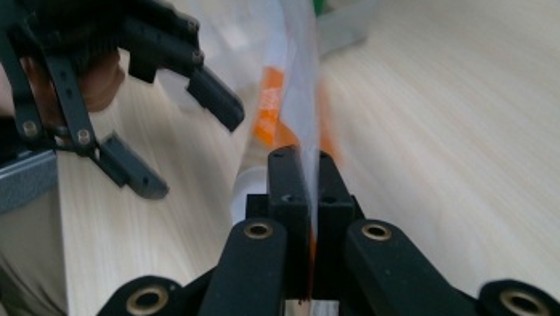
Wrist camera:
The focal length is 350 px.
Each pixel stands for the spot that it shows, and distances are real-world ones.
The Euclidean distance from point (297, 287) to point (395, 141) measures 22 centimetres.
The Euclidean distance from point (61, 177) to point (506, 228) measures 34 centimetres.
The range from the camera to point (374, 225) is 7 centimetres.
Measured from the camera, the closer of point (4, 153) and point (506, 228) is point (506, 228).
Point (61, 177) lies at roughly 29 centimetres from the camera.
Point (395, 141) and point (297, 287) differ in depth, and the closer of them is point (297, 287).
The straight-line distance between point (4, 153) and point (374, 225) is 143 centimetres.
The camera is separated from point (90, 287) by 23 centimetres.
